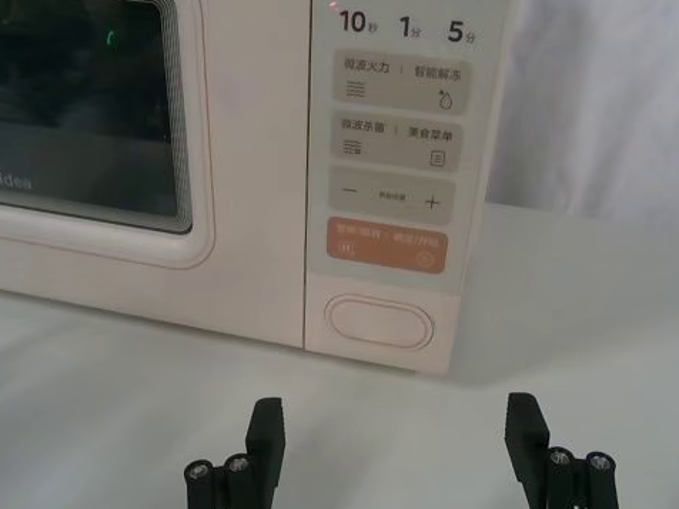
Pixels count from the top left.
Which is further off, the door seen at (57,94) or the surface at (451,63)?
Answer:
door seen at (57,94)
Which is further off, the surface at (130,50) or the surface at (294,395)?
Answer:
surface at (294,395)
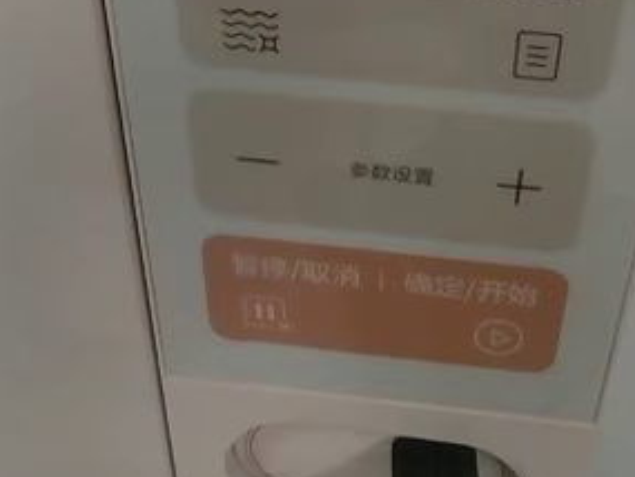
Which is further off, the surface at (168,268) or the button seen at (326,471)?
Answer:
button seen at (326,471)
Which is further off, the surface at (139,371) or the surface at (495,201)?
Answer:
surface at (139,371)
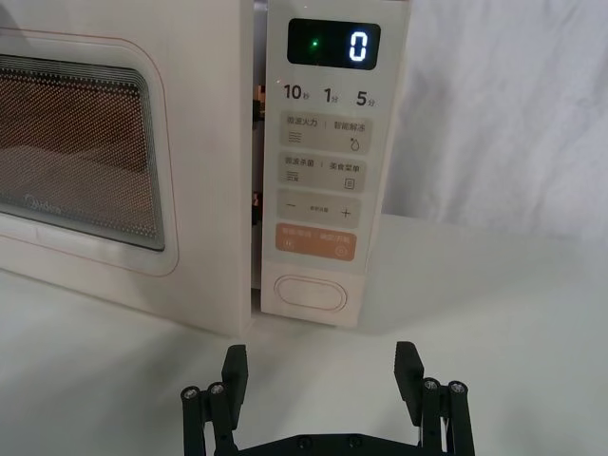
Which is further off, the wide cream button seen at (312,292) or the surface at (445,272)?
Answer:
surface at (445,272)
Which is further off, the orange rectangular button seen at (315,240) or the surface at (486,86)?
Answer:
surface at (486,86)
